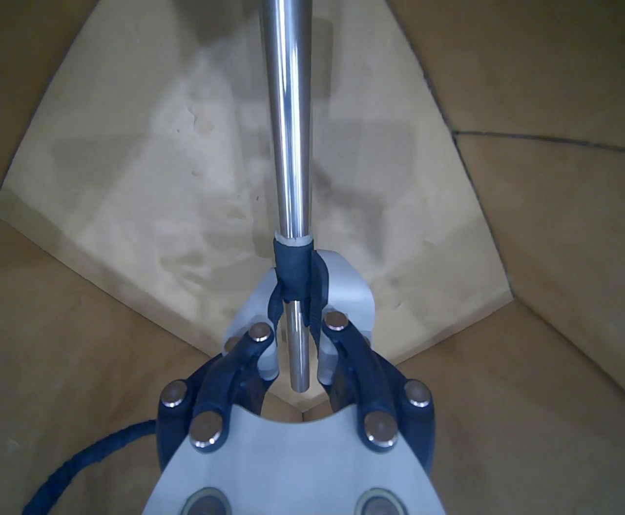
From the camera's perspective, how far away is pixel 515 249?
13.5 cm

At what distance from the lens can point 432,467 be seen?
0.500ft

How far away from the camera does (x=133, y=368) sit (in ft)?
0.479

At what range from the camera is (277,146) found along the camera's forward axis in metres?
0.086

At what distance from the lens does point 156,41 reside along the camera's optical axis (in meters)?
0.095

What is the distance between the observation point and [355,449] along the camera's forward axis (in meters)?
0.058

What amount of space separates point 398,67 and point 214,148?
0.325 feet

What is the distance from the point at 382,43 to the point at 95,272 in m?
0.208

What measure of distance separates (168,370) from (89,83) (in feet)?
0.565

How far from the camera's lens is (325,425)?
0.061 meters

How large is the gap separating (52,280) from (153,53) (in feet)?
0.454

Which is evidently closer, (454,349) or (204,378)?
(204,378)

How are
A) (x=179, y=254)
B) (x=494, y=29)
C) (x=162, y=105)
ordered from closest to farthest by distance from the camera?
(x=494, y=29) → (x=162, y=105) → (x=179, y=254)

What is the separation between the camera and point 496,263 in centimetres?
16.6

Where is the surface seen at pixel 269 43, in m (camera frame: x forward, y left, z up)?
(0.069, 0.011, 0.068)

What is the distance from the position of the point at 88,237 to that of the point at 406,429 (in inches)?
7.22

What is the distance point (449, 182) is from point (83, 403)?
0.234 meters

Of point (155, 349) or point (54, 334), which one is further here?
point (155, 349)

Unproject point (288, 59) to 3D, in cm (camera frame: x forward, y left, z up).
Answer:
(7.0, 0.5, 6.3)

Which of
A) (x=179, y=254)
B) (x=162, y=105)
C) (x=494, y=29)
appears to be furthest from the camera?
(x=179, y=254)

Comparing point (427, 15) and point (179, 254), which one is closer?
point (427, 15)

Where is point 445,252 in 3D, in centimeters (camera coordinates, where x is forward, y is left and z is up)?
(15.9, -9.6, 0.5)

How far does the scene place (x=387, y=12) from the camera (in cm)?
9.5
